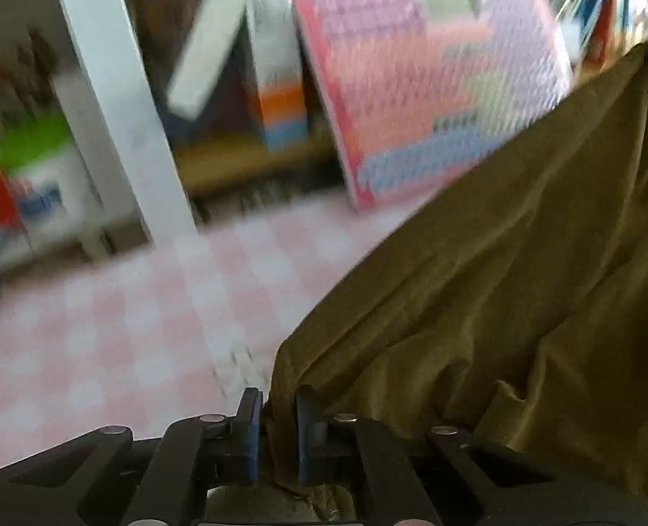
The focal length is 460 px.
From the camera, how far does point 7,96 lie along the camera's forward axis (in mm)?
404

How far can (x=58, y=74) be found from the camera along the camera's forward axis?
331 millimetres

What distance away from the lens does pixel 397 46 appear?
37.8 cm

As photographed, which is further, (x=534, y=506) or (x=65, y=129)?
(x=65, y=129)

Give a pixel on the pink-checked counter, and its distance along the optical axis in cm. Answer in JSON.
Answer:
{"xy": [111, 330], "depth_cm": 30.0}

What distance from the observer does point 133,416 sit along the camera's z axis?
24.6 cm

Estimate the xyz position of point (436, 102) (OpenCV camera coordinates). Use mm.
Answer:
(107, -151, 402)

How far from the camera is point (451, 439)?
0.088 metres

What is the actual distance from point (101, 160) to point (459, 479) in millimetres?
418

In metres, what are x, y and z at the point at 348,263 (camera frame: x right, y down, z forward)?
(0.018, 0.001, 0.329)

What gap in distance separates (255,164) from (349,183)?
8.8 cm

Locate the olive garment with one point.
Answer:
(526, 293)

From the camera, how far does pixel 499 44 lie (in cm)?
42.2

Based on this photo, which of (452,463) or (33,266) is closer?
(452,463)

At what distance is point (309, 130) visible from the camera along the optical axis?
15.90 inches

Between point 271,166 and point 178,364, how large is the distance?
21.0 centimetres

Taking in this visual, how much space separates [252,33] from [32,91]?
0.937ft

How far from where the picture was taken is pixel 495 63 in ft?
1.388

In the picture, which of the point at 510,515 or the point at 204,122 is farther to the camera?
the point at 204,122
